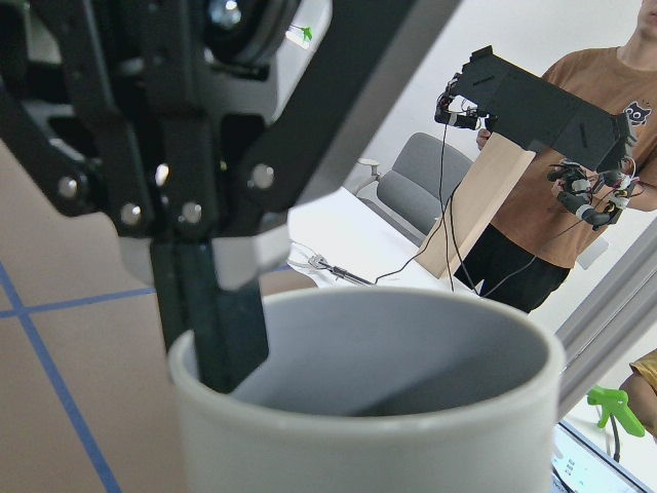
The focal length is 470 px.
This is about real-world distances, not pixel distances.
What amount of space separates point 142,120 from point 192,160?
0.02m

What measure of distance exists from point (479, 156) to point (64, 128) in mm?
1179

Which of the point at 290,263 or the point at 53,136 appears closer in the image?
the point at 53,136

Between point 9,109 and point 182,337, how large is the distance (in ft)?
0.24

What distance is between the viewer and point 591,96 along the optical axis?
4.825 feet

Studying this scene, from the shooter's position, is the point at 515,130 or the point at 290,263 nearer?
the point at 290,263

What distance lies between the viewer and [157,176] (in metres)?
0.12

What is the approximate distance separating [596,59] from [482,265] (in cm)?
73.6

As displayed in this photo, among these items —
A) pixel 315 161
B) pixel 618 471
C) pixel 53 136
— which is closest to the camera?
pixel 315 161

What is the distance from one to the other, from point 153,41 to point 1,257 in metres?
0.55

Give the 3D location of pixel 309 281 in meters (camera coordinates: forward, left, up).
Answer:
(0.774, 0.033, -0.060)

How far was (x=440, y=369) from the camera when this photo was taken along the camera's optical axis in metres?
0.15

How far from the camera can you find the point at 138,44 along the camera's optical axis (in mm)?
105

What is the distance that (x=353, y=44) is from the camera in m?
0.09

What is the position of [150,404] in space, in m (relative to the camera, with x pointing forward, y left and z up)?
(0.463, 0.175, -0.155)

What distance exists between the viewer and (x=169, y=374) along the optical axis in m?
0.11

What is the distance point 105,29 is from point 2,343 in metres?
0.45

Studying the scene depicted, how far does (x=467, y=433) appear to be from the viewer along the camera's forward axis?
8.1 cm

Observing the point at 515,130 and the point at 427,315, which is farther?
the point at 515,130

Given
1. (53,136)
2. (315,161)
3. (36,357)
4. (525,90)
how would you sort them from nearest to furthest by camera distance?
(315,161) → (53,136) → (36,357) → (525,90)

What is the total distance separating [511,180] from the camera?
118.6 cm

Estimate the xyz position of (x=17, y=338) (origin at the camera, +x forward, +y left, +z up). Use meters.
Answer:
(0.459, 0.303, -0.091)

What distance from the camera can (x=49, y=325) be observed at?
48.9 centimetres
